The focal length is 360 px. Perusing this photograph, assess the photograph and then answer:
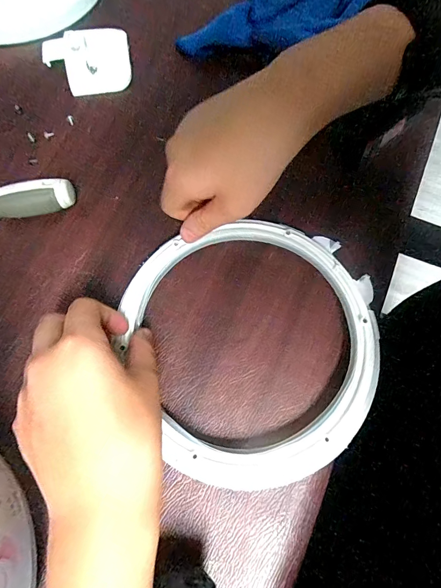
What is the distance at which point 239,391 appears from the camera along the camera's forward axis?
0.269 metres

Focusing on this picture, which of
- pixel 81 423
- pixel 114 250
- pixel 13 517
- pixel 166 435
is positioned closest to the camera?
pixel 81 423

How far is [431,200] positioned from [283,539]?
48.3cm

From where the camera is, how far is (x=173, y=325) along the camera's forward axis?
28.0 cm

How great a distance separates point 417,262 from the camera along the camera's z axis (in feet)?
1.468

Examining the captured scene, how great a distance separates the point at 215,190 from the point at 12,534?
227 millimetres

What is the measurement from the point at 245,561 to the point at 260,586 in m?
0.017

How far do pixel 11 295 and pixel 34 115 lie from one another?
0.176 metres

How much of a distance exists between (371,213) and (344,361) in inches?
8.77

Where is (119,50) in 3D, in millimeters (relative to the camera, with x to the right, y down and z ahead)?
(-100, -240, 353)

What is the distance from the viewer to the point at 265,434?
0.261 metres

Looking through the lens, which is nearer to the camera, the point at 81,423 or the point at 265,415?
the point at 81,423

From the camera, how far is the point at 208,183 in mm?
228

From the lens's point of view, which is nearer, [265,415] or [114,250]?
[265,415]

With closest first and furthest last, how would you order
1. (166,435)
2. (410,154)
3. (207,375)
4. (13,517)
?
(13,517), (166,435), (207,375), (410,154)

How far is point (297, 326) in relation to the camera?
0.284 metres

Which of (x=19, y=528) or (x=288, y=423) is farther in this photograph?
(x=288, y=423)

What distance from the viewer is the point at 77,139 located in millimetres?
331

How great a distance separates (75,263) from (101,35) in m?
0.244

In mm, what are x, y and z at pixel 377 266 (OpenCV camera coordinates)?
(200, -35, 452)

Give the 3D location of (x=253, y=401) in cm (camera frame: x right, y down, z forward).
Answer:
(2.5, 8.1, 26.7)

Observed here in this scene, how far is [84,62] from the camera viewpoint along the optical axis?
13.65 inches

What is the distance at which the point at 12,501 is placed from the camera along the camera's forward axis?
0.658ft
